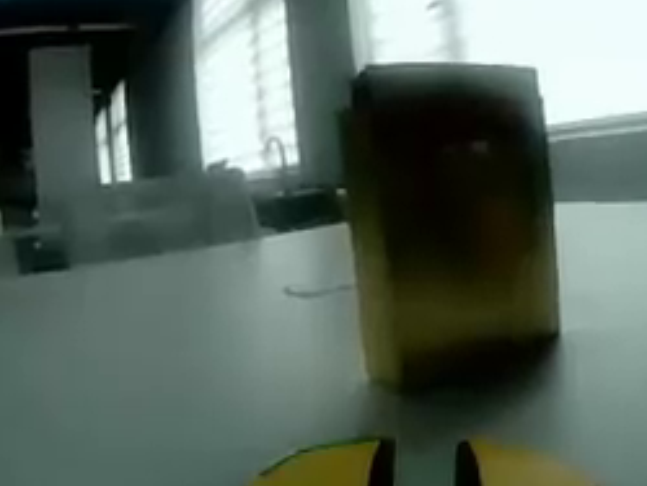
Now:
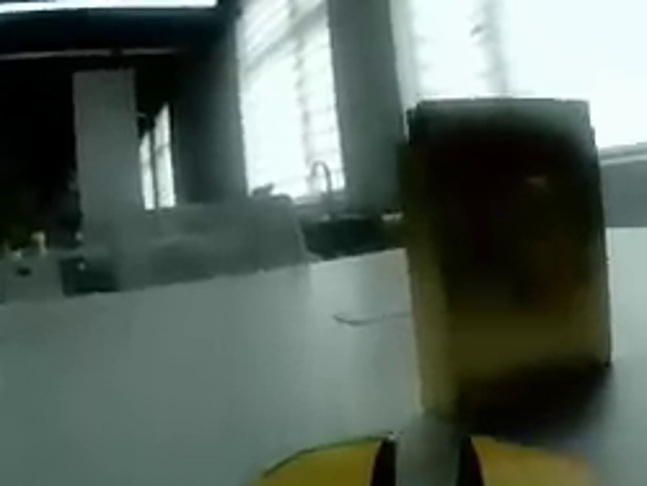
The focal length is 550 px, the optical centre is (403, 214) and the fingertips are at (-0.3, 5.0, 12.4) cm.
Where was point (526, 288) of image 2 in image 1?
[471, 259]
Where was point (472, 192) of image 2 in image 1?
[416, 160]
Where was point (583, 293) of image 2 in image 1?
[530, 264]
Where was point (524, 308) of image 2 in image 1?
[468, 279]
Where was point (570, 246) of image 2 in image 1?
[517, 217]
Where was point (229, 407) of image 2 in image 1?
[184, 383]
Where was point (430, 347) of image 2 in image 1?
[374, 318]
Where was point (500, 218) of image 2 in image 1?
[445, 188]
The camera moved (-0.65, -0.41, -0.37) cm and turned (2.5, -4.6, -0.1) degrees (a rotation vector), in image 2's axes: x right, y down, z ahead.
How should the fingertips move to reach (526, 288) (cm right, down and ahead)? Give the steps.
Match in image 1: (471, 259)
Lens distortion: small
With the camera's turn undone = (471, 259) rotated by (-2.5, 4.6, 0.1) degrees = (517, 284)
Disparity in x = 517 - 526 = -9 px, too small to triangulate
Depth ≈ 30.0 cm
Right of the camera ≈ 6.9 cm
Down from the camera ≈ 4.1 cm
From the fingertips = (right, down, depth) - fingertips = (6.9, 4.1, 30.0) - (-0.3, 5.0, 12.4) = (7.2, -0.9, 17.6) cm
Would closing now pinch that exact spot? no
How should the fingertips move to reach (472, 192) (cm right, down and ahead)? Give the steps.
Match in image 1: (416, 160)
Lens distortion: small
With the camera's turn undone = (416, 160) rotated by (-2.5, 4.6, 0.1) degrees = (460, 184)
Disparity in x = 460 - 472 = -12 px
Pixels from centre = 460 - 403 = 57 px
Depth = (focal length × move right - pixels from centre × move ahead) / disparity = (550 × (-0.65) - 57 × (-0.37)) / (-12) = (-357.5 - (-21.09)) / (-12) = -336.41 / (-12) = 28.0 cm
Right of the camera = (x - centre x) × depth / focal length = (472 - 403) × 28.0 / 550 = 3.5 cm
Down from the camera = (y - centre y) × depth / focal length = (192 - 214) × 28.0 / 550 = -1.1 cm
From the fingertips = (right, down, depth) - fingertips = (3.5, -1.1, 28.0) - (-0.3, 5.0, 12.4) = (3.8, -6.1, 15.6) cm
Would closing now pinch that exact spot? no
